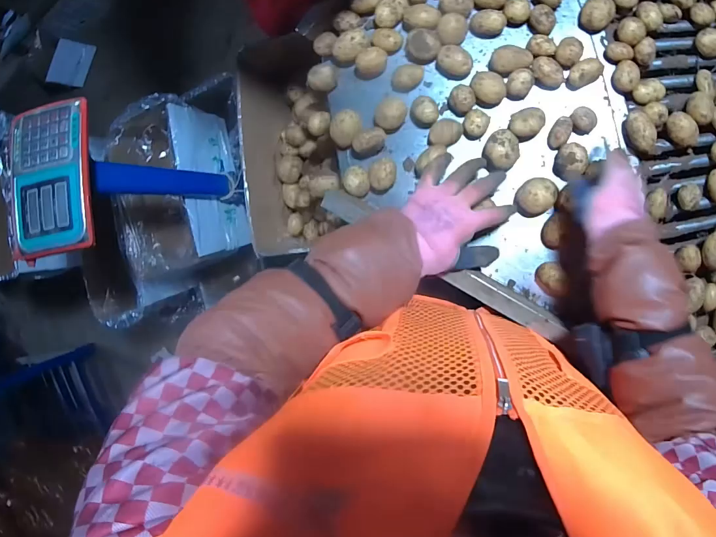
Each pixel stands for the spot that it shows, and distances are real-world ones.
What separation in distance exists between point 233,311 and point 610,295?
1.142 ft

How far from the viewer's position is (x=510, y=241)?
0.52 m

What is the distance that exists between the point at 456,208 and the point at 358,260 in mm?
142

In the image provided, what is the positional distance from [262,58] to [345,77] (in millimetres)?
286

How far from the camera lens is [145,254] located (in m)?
0.94

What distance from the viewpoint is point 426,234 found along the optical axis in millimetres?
442

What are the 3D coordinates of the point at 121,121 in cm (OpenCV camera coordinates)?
(-63.9, -36.2, 87.6)

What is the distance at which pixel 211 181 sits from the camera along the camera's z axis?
951 millimetres

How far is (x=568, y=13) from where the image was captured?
1.427ft

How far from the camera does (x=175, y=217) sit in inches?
43.68

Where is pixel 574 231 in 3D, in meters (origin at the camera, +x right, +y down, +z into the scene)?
(0.281, -0.045, 0.470)

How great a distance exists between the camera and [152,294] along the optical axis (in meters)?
0.96

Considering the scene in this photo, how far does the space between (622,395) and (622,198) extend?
0.21 meters

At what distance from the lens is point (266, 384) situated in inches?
12.57

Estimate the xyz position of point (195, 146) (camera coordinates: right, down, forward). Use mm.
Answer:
(-426, -299, 939)

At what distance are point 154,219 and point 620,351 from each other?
114.2cm

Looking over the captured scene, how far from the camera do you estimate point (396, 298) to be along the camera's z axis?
0.41 metres
